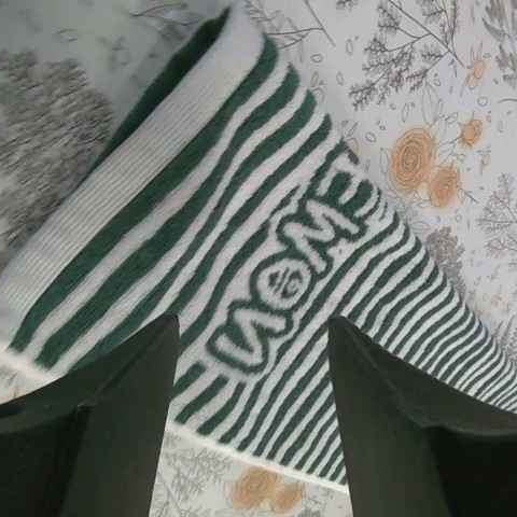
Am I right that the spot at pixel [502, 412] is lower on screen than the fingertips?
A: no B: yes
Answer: B
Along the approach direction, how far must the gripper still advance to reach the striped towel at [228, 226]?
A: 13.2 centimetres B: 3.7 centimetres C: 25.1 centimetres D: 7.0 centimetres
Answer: D
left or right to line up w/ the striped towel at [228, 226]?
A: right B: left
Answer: B
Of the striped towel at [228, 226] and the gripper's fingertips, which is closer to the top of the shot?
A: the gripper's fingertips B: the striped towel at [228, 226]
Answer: B
